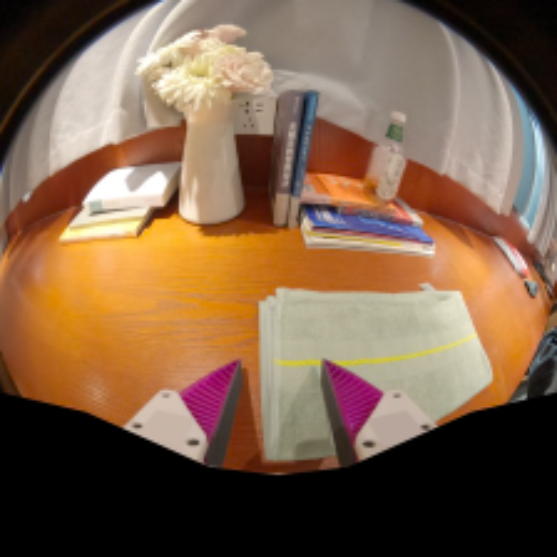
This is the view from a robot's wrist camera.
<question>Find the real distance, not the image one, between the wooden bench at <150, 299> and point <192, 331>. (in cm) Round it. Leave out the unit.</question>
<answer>8</answer>
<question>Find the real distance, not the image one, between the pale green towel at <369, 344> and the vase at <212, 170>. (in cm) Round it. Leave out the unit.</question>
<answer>34</answer>
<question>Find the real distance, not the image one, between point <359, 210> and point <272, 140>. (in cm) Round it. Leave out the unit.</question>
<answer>24</answer>
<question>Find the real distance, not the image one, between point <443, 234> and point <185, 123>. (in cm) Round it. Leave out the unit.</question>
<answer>73</answer>
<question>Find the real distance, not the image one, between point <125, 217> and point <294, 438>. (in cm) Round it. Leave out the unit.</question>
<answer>44</answer>
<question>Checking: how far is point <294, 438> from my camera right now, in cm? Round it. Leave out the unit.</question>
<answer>15</answer>
